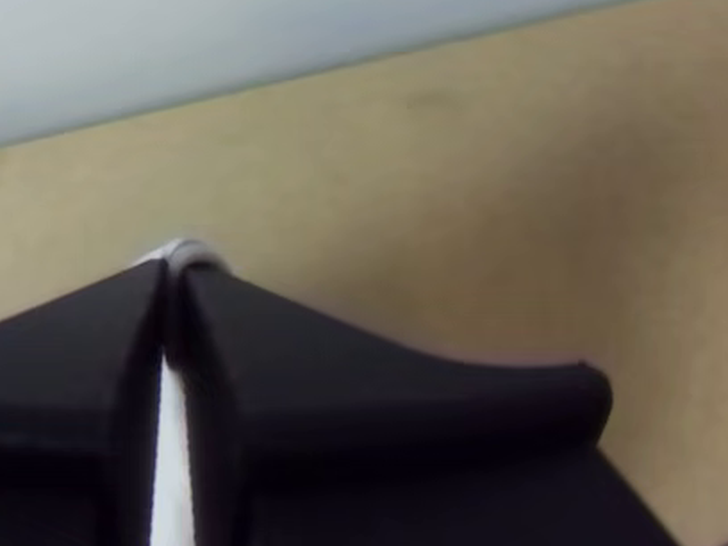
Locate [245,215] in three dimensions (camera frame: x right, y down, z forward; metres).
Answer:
(-0.060, -0.029, 0.305)

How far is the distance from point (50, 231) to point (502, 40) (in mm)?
285

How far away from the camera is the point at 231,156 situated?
327 millimetres

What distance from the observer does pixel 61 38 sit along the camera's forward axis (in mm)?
330

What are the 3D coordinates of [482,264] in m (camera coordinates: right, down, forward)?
(0.052, -0.002, 0.267)

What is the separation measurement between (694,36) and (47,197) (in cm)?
40.0

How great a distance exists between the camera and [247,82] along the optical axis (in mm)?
383

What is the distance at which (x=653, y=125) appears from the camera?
27.7 centimetres

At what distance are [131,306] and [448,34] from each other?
1.130 feet

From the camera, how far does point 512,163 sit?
0.287 metres

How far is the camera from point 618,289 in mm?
246

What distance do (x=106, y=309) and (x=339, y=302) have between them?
20.3 centimetres

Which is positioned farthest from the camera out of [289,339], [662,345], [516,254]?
[516,254]

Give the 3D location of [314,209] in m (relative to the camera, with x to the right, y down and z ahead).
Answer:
(-0.024, -0.031, 0.299)

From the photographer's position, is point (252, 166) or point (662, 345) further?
point (252, 166)

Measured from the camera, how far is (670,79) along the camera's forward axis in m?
0.286

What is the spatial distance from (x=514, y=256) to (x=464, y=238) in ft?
0.082

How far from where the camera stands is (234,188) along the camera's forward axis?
12.45 inches

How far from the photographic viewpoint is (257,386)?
5.2cm

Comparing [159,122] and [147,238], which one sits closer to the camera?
[147,238]

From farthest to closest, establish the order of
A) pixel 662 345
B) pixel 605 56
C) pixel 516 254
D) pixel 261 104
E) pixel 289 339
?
pixel 261 104 > pixel 605 56 > pixel 516 254 > pixel 662 345 > pixel 289 339

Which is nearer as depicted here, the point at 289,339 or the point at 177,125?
the point at 289,339

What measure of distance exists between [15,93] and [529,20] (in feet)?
1.172
